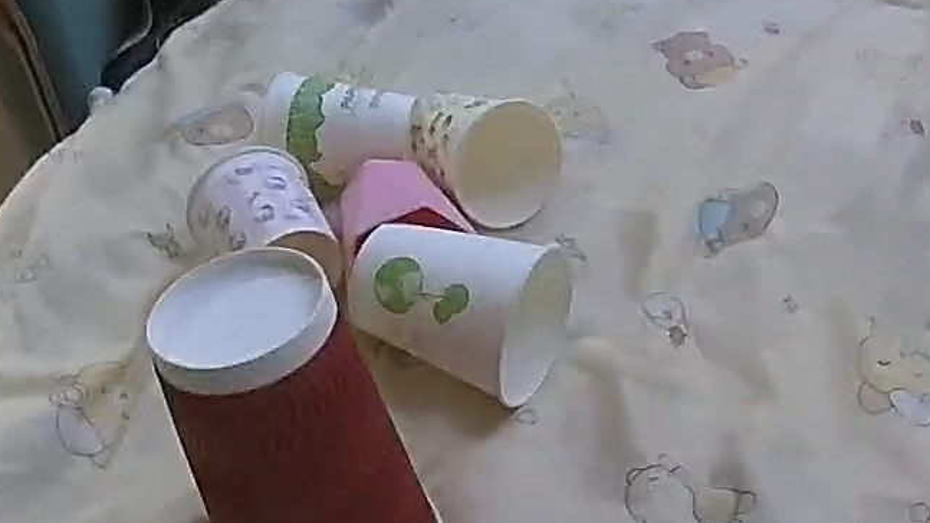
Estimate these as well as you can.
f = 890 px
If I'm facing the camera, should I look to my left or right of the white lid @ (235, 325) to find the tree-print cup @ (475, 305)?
left

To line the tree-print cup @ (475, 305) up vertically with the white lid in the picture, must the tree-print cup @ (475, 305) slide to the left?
yes

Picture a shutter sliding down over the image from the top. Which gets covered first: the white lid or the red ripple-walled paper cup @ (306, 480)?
the white lid

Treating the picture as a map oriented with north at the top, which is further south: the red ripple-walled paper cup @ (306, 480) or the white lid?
the red ripple-walled paper cup

